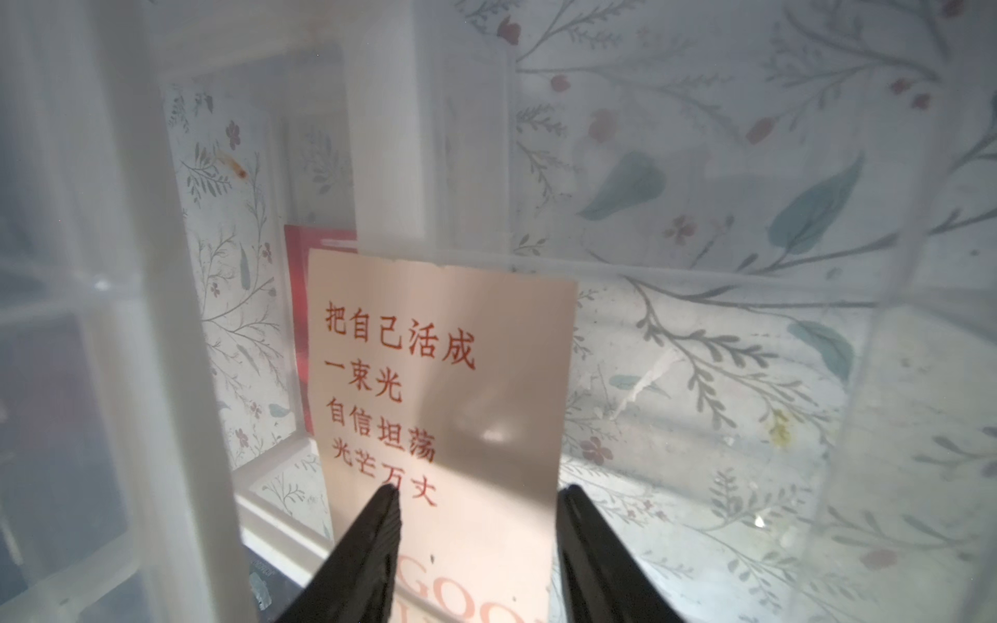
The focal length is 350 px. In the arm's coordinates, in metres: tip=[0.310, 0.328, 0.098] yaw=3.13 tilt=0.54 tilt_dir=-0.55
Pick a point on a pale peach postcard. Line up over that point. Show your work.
Pale peach postcard: pixel (442, 410)
Spot straight below the gripper: (494, 493)
Gap right in the picture ≈ -0.017 m
Gap up in the picture ≈ 0.020 m
Picture right, in the arm's axes = (cos(yaw), sin(yaw)) = (cos(3.13), sin(3.13)) = (-1.000, 0.012)
Picture up, in the arm's axes = (-sin(yaw), cos(yaw)) = (-0.012, -1.000)
Move = gap right × picture right + gap up × picture up = -0.017 × (-1.000, 0.012) + 0.020 × (-0.012, -1.000) = (0.017, -0.020) m
New position = tip + move = (0.310, 0.328) + (0.017, -0.020) = (0.327, 0.308) m
Length of the move = √(0.017² + (-0.020)²) = 0.026 m
Lined up before the move (within 0.02 m)? 0.026 ≥ 0.02, so no
